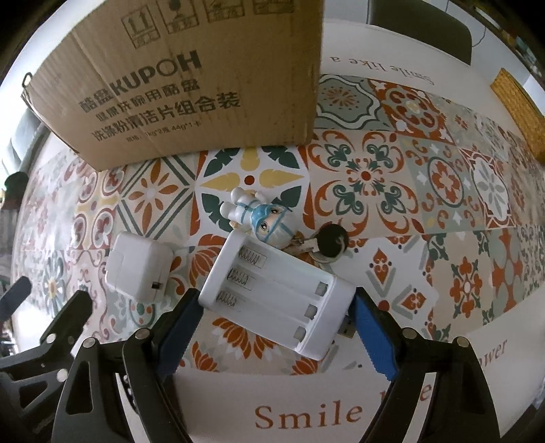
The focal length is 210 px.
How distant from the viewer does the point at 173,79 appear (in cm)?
8.4

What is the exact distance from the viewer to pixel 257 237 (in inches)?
4.92

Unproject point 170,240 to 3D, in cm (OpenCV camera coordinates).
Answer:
(-8.1, 0.4, 14.8)

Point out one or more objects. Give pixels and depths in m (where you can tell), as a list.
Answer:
- woven basket [517, 105]
- white battery charger [279, 296]: 0.106 m
- brown cardboard box [184, 78]: 0.086 m
- black key fob [332, 240]: 0.133 m
- white power adapter [137, 268]: 0.113 m

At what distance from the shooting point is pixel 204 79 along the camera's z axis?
0.089 m

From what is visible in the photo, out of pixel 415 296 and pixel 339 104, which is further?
pixel 339 104

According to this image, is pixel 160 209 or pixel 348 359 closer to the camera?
pixel 348 359

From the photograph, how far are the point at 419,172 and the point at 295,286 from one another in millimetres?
149

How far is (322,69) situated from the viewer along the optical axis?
0.635 feet

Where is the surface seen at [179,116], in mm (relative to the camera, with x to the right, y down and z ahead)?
(-65, -80, 116)

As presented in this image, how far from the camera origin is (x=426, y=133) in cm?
16.1

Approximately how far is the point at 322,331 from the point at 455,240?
0.466ft

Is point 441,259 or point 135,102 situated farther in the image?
point 441,259

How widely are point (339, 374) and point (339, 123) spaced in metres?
0.204

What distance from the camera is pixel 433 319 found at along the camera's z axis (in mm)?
118

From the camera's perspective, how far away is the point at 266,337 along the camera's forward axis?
0.100 meters

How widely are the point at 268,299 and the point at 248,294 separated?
0.035ft

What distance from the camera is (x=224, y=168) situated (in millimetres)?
160
